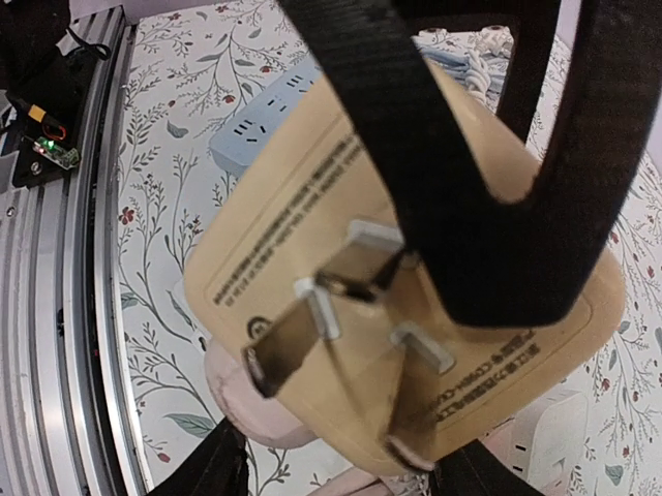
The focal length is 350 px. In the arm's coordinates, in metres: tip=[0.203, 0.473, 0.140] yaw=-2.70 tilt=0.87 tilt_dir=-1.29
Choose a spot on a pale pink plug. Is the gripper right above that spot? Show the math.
Pale pink plug: pixel (248, 408)
Going straight down, the gripper lands at: (336, 427)
Error right in the picture ≈ -0.023 m
Error up in the picture ≈ 0.007 m
Picture right, in the arm's axes = (cos(yaw), sin(yaw)) = (cos(-2.70), sin(-2.70)) = (-0.904, -0.427)
Picture up, in the arm's axes = (-sin(yaw), cos(yaw)) = (0.427, -0.904)
Move = error right × picture right + error up × picture up = -0.023 × (-0.904, -0.427) + 0.007 × (0.427, -0.904) = (0.024, 0.003) m
Goal = tip + move = (0.203, 0.473) + (0.024, 0.003) = (0.227, 0.476) m
Distance to move = √(0.024² + 0.003²) = 0.024 m
Lined up (within 0.02 m)? 0.024 ≥ 0.02, so no
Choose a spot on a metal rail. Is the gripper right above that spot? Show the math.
Metal rail: pixel (61, 342)
Going straight down, the gripper lands at: (336, 427)
Error right in the picture ≈ -0.180 m
Error up in the picture ≈ 0.031 m
Picture right, in the arm's axes = (cos(yaw), sin(yaw)) = (cos(-2.70), sin(-2.70)) = (-0.904, -0.427)
Picture up, in the arm's axes = (-sin(yaw), cos(yaw)) = (0.427, -0.904)
Move = error right × picture right + error up × picture up = -0.180 × (-0.904, -0.427) + 0.031 × (0.427, -0.904) = (0.176, 0.049) m
Goal = tip + move = (0.203, 0.473) + (0.176, 0.049) = (0.379, 0.522) m
Distance to move = √(0.176² + 0.049²) = 0.183 m
Lined up (within 0.02 m)? 0.183 ≥ 0.02, so no
